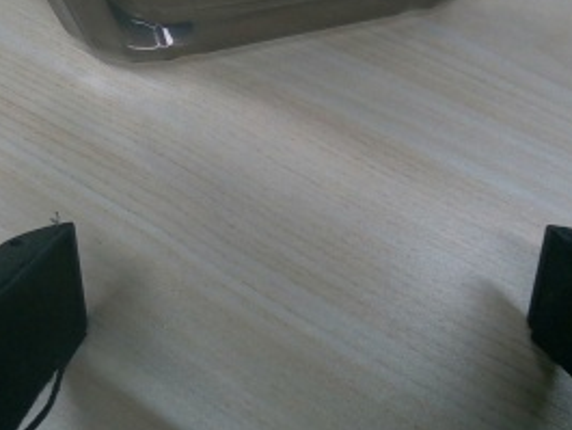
Seen from the camera, point (128, 314) lies at a depth of 98 millimetres.
Of the pair point (55, 303) and point (173, 348), the one farther out is point (173, 348).
The camera sees point (124, 132) at a depth of 117 millimetres.
